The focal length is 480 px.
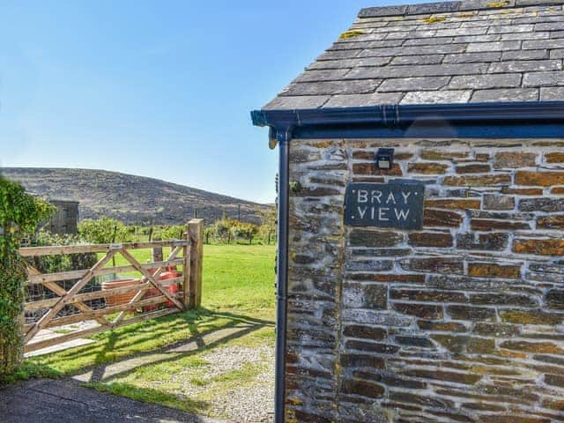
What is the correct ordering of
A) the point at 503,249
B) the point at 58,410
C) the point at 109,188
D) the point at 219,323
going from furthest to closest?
the point at 109,188
the point at 219,323
the point at 58,410
the point at 503,249

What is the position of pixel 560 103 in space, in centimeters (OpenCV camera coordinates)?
(191, -74, 329)

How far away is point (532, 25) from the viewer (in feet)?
16.0

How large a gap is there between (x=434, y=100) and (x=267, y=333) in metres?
5.58

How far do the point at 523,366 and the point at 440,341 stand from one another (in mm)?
608

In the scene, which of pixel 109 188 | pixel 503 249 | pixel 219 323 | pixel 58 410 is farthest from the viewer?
pixel 109 188

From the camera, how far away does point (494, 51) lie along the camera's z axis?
173 inches

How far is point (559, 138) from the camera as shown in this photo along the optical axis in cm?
346

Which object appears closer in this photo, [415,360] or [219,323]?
[415,360]

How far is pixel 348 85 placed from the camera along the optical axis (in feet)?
13.8

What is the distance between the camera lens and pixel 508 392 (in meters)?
3.62

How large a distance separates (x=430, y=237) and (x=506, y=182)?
0.68m

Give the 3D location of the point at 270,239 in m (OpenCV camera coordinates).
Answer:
(-0.58, 1.47, 25.45)

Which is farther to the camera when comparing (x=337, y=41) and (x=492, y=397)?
(x=337, y=41)

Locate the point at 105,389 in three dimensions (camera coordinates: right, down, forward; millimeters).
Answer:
(-1988, 1998, 5414)

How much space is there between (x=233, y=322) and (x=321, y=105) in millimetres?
5923

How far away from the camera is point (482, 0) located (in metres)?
5.72

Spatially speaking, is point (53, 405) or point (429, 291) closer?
point (429, 291)

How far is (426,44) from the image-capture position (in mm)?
4836

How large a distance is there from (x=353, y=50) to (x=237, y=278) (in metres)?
9.31

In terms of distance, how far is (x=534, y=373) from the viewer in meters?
3.55

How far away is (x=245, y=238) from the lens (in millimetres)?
25094

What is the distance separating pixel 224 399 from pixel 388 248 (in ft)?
8.93
